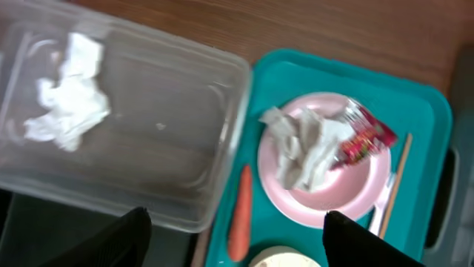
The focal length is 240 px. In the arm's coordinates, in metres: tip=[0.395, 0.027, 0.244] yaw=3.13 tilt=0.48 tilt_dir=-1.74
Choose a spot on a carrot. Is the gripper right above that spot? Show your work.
Carrot: at (238, 211)
Going straight down, the gripper lands at: (223, 160)
Gap right in the image ≈ 0.021 m
Gap up in the image ≈ -0.068 m
Image right, in the arm's axes = (cos(yaw), sin(yaw)) = (cos(3.13), sin(3.13)) = (-1.000, 0.012)
Image up, in the arm's axes = (-sin(yaw), cos(yaw)) = (-0.012, -1.000)
Move = gap right × image right + gap up × image up = 0.021 × (-1.000, 0.012) + (-0.068) × (-0.012, -1.000) = (-0.020, 0.068) m
New position = tip + move = (0.395, 0.027) + (-0.020, 0.068) = (0.375, 0.095) m
Distance to move = √((-0.020)² + 0.068²) = 0.071 m
Lined up (within 0.02 m)? 0.071 ≥ 0.02, so no
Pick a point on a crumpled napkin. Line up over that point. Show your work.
Crumpled napkin: at (67, 97)
Going straight down, the gripper lands at: (223, 160)
Gap right in the image ≈ -0.190 m
Gap up in the image ≈ 0.079 m
Image right, in the arm's axes = (cos(yaw), sin(yaw)) = (cos(3.13), sin(3.13)) = (-1.000, 0.012)
Image up, in the arm's axes = (-sin(yaw), cos(yaw)) = (-0.012, -1.000)
Move = gap right × image right + gap up × image up = -0.190 × (-1.000, 0.012) + 0.079 × (-0.012, -1.000) = (0.189, -0.081) m
New position = tip + move = (0.395, 0.027) + (0.189, -0.081) = (0.584, -0.054) m
Distance to move = √(0.189² + (-0.081)²) = 0.206 m
Lined up before moving (within 0.02 m)? 0.206 ≥ 0.02, so no
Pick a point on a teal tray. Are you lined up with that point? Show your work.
Teal tray: at (422, 111)
Going straight down, the gripper lands at: (223, 160)
Gap right in the image ≈ 0.298 m
Gap up in the image ≈ 0.074 m
Image right, in the arm's axes = (cos(yaw), sin(yaw)) = (cos(3.13), sin(3.13)) = (-1.000, 0.012)
Image up, in the arm's axes = (-sin(yaw), cos(yaw)) = (-0.012, -1.000)
Move = gap right × image right + gap up × image up = 0.298 × (-1.000, 0.012) + 0.074 × (-0.012, -1.000) = (-0.299, -0.070) m
New position = tip + move = (0.395, 0.027) + (-0.299, -0.070) = (0.096, -0.043) m
Distance to move = √((-0.299)² + (-0.070)²) = 0.307 m
Lined up (within 0.02 m)? 0.307 ≥ 0.02, so no
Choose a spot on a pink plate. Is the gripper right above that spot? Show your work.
Pink plate: at (333, 196)
Going straight down, the gripper lands at: (223, 160)
Gap right in the image ≈ 0.152 m
Gap up in the image ≈ -0.047 m
Image right, in the arm's axes = (cos(yaw), sin(yaw)) = (cos(3.13), sin(3.13)) = (-1.000, 0.012)
Image up, in the arm's axes = (-sin(yaw), cos(yaw)) = (-0.012, -1.000)
Move = gap right × image right + gap up × image up = 0.152 × (-1.000, 0.012) + (-0.047) × (-0.012, -1.000) = (-0.151, 0.049) m
New position = tip + move = (0.395, 0.027) + (-0.151, 0.049) = (0.244, 0.076) m
Distance to move = √((-0.151)² + 0.049²) = 0.159 m
Lined up (within 0.02 m)? 0.159 ≥ 0.02, so no
